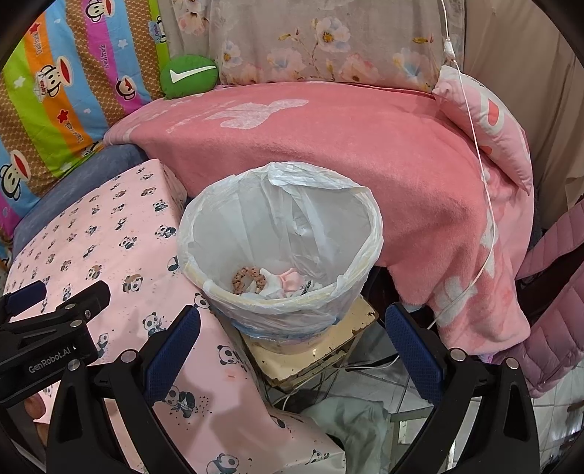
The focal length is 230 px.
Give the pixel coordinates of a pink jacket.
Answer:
[559, 326]

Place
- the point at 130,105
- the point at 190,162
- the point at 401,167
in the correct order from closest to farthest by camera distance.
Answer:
the point at 401,167 < the point at 190,162 < the point at 130,105

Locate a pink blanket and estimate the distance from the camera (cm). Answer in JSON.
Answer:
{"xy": [328, 145], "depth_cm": 36.5}

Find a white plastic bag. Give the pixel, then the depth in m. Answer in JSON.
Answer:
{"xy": [280, 252], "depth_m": 0.463}

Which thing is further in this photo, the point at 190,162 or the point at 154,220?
the point at 190,162

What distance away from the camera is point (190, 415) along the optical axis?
13.2 cm

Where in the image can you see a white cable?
(489,204)

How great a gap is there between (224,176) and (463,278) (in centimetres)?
52.1

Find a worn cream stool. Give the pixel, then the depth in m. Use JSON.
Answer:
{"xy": [314, 351], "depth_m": 0.391}

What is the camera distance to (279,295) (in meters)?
0.425

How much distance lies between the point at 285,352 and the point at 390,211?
30.6cm

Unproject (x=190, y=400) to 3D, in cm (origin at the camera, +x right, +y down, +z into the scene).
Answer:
(-8.6, 13.5, 14.1)

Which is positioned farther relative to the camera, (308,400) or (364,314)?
(308,400)

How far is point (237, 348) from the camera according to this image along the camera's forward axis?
224 millimetres

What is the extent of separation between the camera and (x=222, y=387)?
0.153 meters

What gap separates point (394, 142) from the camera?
366 millimetres

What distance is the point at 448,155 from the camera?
343 millimetres

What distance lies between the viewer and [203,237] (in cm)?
29.6

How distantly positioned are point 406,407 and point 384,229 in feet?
2.560

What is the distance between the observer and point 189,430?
0.122 metres

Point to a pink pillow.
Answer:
(488, 122)

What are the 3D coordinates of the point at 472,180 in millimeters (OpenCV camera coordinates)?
(312, -102, 298)

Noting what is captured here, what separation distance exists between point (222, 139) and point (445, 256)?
0.479 metres
